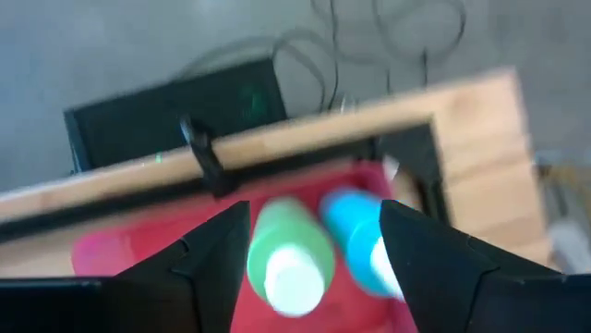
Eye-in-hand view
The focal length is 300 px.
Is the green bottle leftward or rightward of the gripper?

Left.

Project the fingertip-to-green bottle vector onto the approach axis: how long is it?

0.8 in.

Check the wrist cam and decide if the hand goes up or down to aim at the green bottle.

Down.

